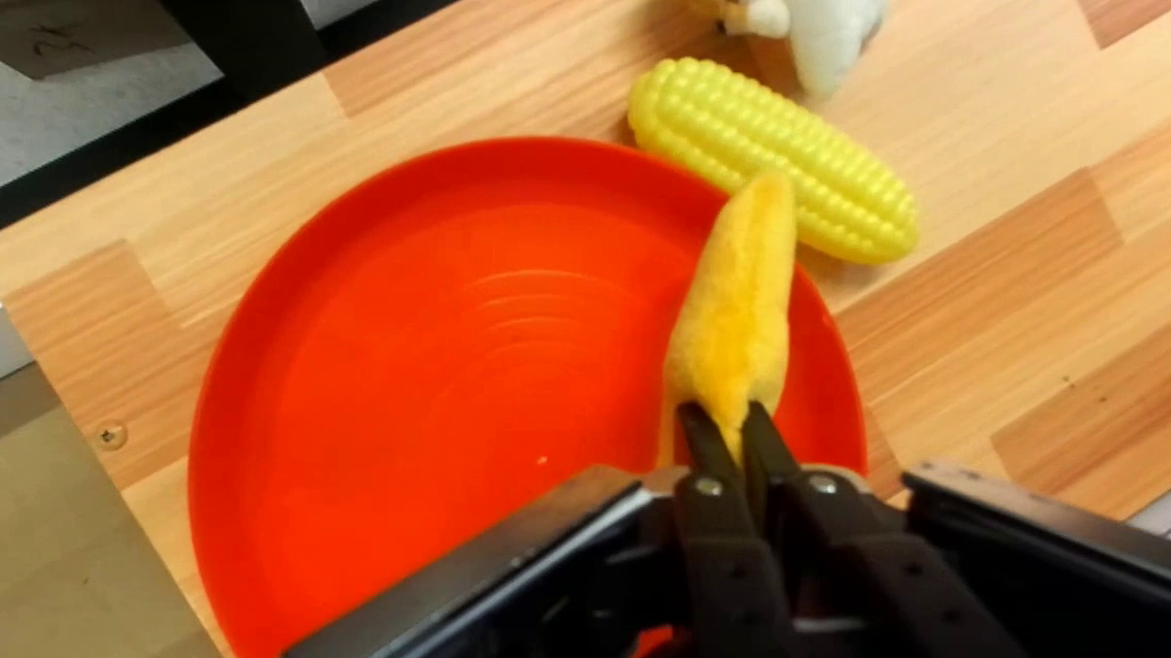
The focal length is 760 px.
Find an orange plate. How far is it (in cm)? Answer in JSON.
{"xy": [428, 341], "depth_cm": 21.2}
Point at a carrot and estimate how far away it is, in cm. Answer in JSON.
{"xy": [735, 300], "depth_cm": 17.0}
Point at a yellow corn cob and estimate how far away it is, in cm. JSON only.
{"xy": [769, 155], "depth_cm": 19.9}
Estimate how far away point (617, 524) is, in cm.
11.7
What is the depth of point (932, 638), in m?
0.087
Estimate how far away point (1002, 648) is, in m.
0.084
